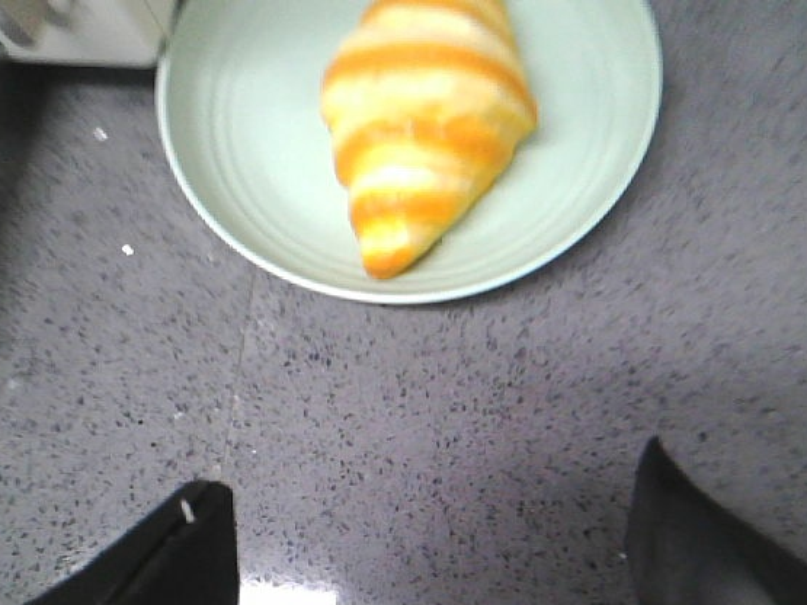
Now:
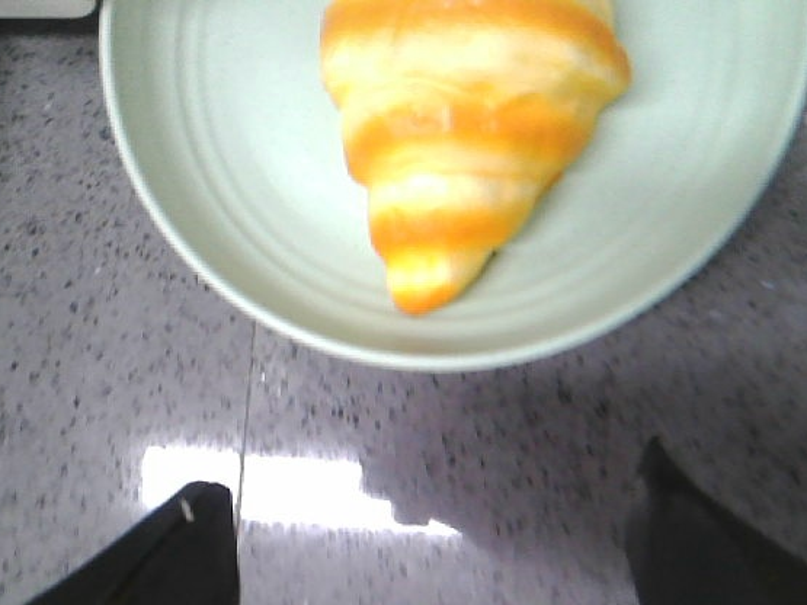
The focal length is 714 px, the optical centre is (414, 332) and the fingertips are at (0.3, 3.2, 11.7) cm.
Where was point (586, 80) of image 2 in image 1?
[505, 110]
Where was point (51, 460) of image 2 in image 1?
[70, 394]
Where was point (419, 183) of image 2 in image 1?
[388, 172]
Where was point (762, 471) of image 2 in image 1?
[637, 397]
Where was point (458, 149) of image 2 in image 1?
[417, 150]
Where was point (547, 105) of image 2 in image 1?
[478, 124]
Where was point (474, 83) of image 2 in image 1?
[429, 105]
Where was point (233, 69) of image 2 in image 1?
[252, 111]
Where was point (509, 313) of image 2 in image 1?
[451, 276]
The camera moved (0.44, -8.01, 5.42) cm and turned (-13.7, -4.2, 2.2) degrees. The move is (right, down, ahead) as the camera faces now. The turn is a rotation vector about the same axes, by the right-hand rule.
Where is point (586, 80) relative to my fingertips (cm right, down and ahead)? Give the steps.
Same point in image 1: (505, 110)
Lens distortion: small
With the camera's turn undone = (505, 110) rotated by (13.7, 4.2, -2.2) degrees = (559, -106)
Disparity in y = -106 - 80 = -186 px
Pixels from centre = -106 - 332 = -438 px
Depth = (focal length * move down - pixels from centre * move ahead) / disparity = (714 * (-8.01) - (-438) * 5.42) / (-186) = (-5719.14 - (-2373.96)) / (-186) = -3345.18 / (-186) = 18.0 cm
Right of the camera = (x - centre x) * depth / focal length = (586 - 414) * 18.0 / 714 = 4.3 cm
Down from the camera = (y - centre y) * depth / focal length = (80 - 332) * 18.0 / 714 = -6.4 cm
Offset = (right, down, depth) - fingertips = (4.3, -6.4, 18.0) - (0.3, 3.2, 11.7) = (4.0, -9.6, 6.3) cm
Between the fingers? no
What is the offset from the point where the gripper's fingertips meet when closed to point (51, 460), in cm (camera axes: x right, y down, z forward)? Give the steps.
Same point in image 1: (70, 394)
Lens distortion: small
With the camera's turn undone = (70, 394) rotated by (13.7, 4.2, -2.2) degrees = (130, 235)
Disparity in y = 235 - 460 = -225 px
Pixels from centre = 235 - 332 = -97 px
Depth = (focal length * move down - pixels from centre * move ahead) / disparity = (714 * (-8.01) - (-97) * 5.42) / (-225) = (-5719.14 - (-525.74)) / (-225) = -5193.4 / (-225) = 23.1 cm
Right of the camera = (x - centre x) * depth / focal length = (51 - 414) * 23.1 / 714 = -11.7 cm
Down from the camera = (y - centre y) * depth / focal length = (460 - 332) * 23.1 / 714 = 4.1 cm
Offset = (right, down, depth) - fingertips = (-11.7, 4.1, 23.1) - (0.3, 3.2, 11.7) = (-12.0, 0.9, 11.4) cm
Between the fingers? no
